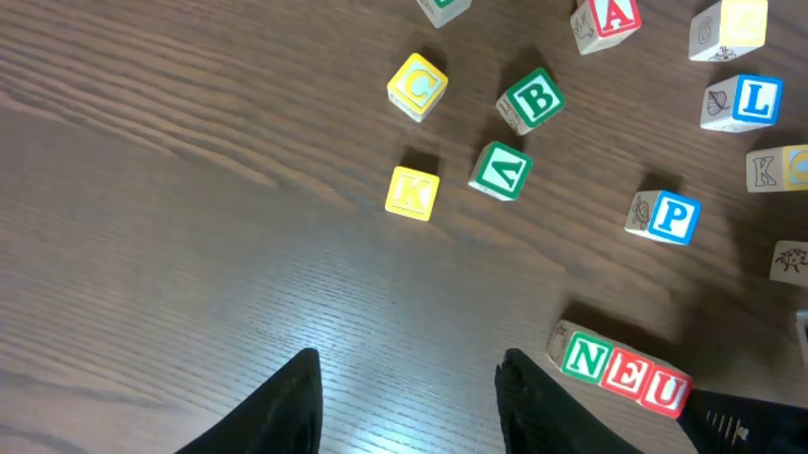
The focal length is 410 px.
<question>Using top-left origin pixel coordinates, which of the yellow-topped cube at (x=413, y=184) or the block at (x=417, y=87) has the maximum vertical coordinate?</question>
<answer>The yellow-topped cube</answer>
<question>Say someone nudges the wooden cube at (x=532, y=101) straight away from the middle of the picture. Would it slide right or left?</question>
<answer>Right</answer>
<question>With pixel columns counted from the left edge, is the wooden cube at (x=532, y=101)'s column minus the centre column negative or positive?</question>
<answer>Positive</answer>
